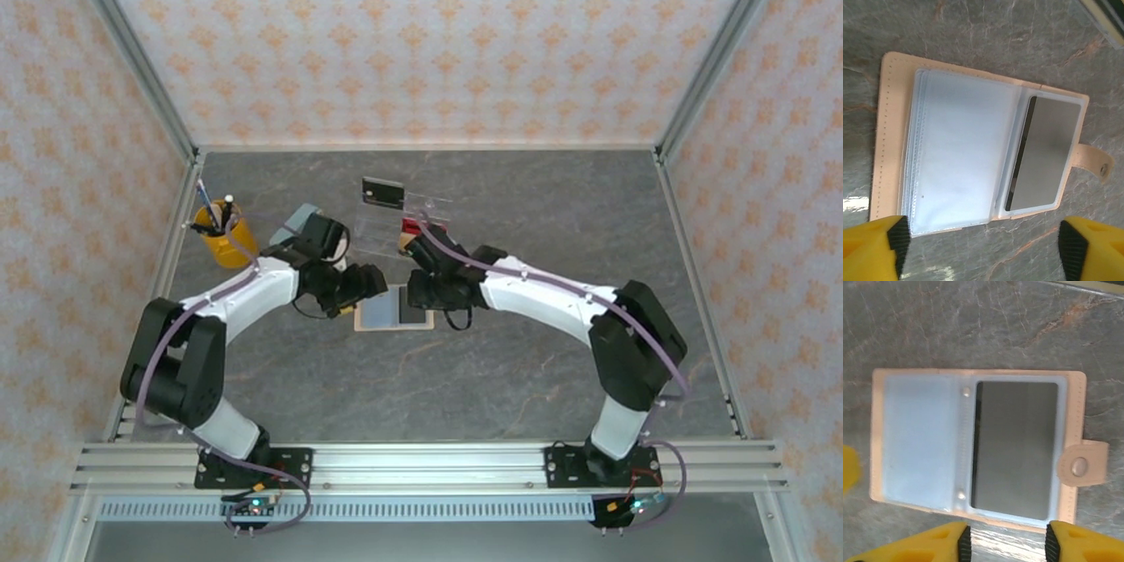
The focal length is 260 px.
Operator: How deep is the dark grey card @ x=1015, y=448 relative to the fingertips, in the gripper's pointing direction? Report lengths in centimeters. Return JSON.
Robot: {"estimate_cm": 7.7}
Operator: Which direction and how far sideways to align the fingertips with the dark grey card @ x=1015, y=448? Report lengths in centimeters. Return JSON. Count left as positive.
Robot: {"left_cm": -0.4}
